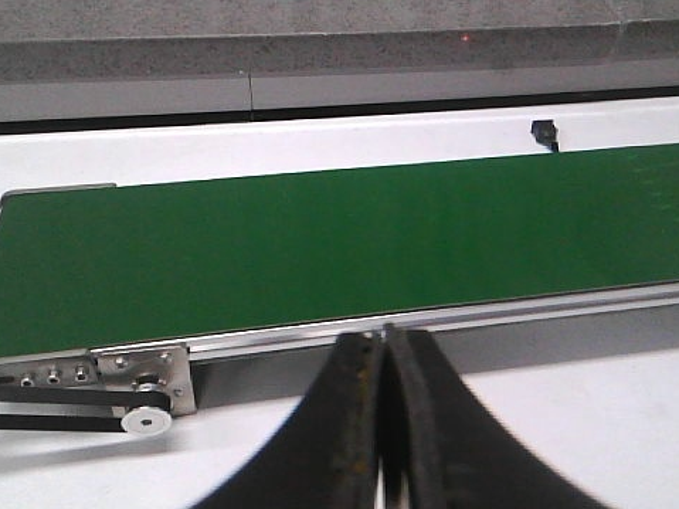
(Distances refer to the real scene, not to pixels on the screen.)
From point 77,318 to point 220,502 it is 0.384 m.
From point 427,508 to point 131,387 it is 0.385 m.
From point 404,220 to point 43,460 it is 0.270 m.
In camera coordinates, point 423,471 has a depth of 0.078 m.
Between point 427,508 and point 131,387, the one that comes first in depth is point 427,508.
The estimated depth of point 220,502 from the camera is 0.070 m.
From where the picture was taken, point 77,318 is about 0.426 m away.
